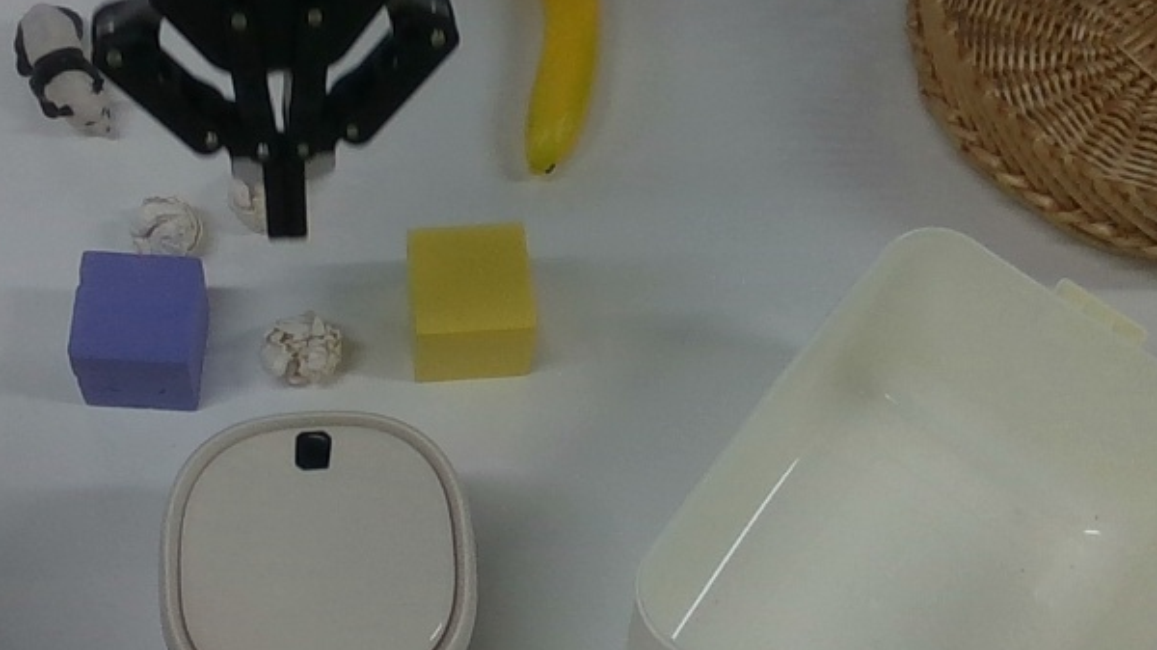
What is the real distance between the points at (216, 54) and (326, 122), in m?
0.050
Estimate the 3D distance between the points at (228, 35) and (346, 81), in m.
0.063
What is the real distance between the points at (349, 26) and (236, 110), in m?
0.050
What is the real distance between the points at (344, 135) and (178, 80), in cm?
6.1
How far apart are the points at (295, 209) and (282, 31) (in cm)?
7.7
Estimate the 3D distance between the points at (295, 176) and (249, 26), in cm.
7.2
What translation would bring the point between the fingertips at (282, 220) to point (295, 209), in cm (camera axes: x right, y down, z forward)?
0.7, -0.3, -1.7
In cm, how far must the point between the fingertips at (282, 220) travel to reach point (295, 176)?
3.2
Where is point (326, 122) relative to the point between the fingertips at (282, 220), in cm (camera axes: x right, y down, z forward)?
1.9, -3.3, -3.7
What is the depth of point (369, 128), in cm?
61.2
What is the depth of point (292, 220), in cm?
63.7
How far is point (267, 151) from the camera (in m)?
0.613
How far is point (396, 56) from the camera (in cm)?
59.6
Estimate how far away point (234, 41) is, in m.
0.572
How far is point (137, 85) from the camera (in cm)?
58.8
